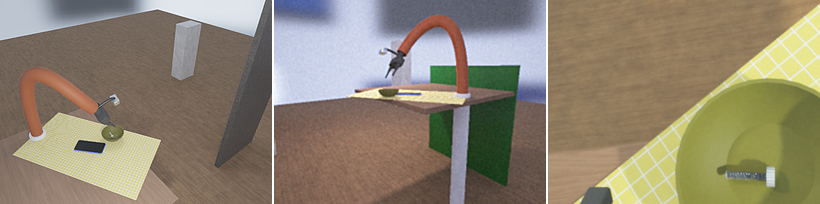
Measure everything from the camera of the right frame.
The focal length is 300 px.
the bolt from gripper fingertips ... 10.4 centimeters.
